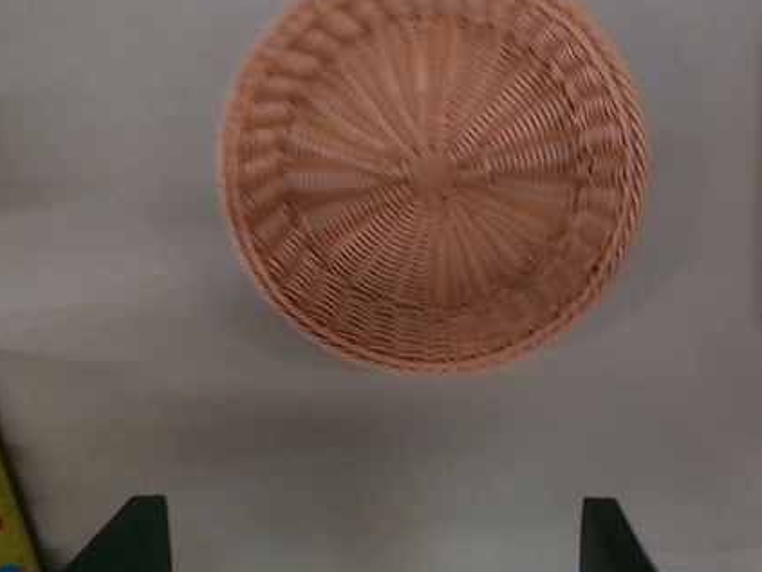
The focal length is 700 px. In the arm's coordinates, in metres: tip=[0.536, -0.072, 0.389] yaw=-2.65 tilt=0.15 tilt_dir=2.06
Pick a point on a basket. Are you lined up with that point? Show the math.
Basket: at (432, 157)
Where the gripper would land: (413, 195)
Gap right in the picture ≈ 0.015 m
Gap up in the picture ≈ 0.028 m
Picture right, in the arm's axes = (cos(yaw), sin(yaw)) = (cos(-2.65), sin(-2.65)) = (-0.882, -0.472)
Picture up, in the arm's axes = (-sin(yaw), cos(yaw)) = (0.472, -0.882)
Move = gap right · picture right + gap up · picture up = 0.015 · (-0.882, -0.472) + 0.028 · (0.472, -0.882) = (0.000, -0.032) m
Target = tip + move = (0.536, -0.072) + (0.000, -0.032) = (0.536, -0.104) m
Distance to move = √(0.000² + (-0.032)²) = 0.032 m
Lined up (within 0.02 m)? 0.032 ≥ 0.02, so no
